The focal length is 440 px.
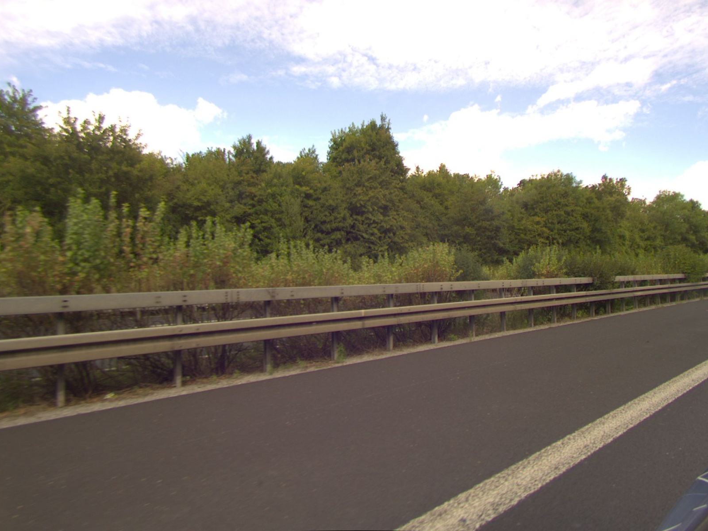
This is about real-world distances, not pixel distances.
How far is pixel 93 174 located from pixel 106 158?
4.38 feet

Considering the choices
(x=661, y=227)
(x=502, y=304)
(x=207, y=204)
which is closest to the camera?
(x=502, y=304)

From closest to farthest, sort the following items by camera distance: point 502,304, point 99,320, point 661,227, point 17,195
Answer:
point 99,320, point 502,304, point 17,195, point 661,227

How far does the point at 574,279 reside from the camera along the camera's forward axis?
13057 millimetres

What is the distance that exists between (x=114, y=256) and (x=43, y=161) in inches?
879

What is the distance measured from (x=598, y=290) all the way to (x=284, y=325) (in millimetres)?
11120

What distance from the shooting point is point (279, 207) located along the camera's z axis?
31487 mm

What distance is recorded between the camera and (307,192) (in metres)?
35.2

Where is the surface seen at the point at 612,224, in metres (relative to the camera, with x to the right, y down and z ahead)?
(35.63, -5.47, 60.14)

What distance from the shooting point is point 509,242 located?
4519 centimetres

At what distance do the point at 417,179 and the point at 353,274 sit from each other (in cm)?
4586

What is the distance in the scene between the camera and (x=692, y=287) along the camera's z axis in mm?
19892

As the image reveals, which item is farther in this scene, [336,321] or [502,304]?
[502,304]

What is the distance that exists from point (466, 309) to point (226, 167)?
26123 millimetres

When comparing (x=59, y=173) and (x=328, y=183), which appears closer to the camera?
(x=59, y=173)

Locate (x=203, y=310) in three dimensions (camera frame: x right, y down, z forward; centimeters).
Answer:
(-282, 81, 827)

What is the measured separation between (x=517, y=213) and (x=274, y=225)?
32.1 meters

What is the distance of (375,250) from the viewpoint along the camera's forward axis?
36.6m

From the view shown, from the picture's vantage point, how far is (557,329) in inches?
388

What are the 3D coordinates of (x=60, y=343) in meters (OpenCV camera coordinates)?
(-3.18, 0.81, 4.81)

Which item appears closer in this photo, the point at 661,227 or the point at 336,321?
the point at 336,321

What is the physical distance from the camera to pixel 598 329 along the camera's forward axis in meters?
9.85

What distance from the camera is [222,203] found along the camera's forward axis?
95.1ft
